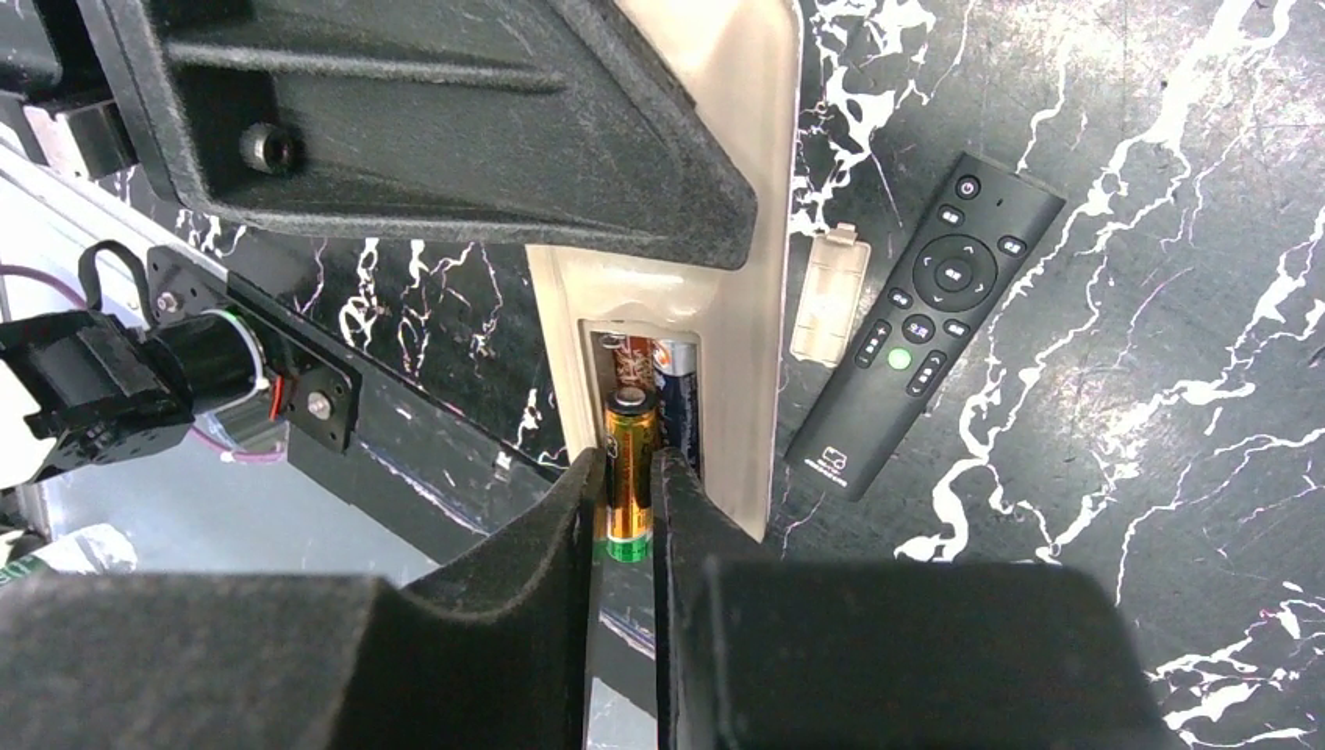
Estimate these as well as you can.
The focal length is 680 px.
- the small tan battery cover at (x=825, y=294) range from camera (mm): 292
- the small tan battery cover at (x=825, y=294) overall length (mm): 61
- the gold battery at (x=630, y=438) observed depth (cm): 14
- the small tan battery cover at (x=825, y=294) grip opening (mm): 24
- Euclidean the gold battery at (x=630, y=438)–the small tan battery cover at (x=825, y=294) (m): 0.18
